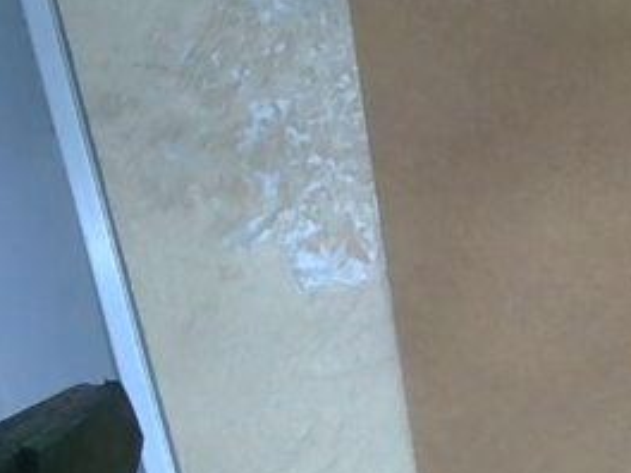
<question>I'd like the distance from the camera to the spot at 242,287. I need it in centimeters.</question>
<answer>29.6</answer>
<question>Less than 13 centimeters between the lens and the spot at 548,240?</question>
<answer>no</answer>
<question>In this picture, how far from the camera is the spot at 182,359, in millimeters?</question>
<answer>307</answer>
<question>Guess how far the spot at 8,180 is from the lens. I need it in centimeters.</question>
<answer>32.3</answer>
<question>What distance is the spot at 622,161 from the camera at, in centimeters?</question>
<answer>25.1</answer>
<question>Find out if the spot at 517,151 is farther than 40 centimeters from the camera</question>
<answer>no</answer>
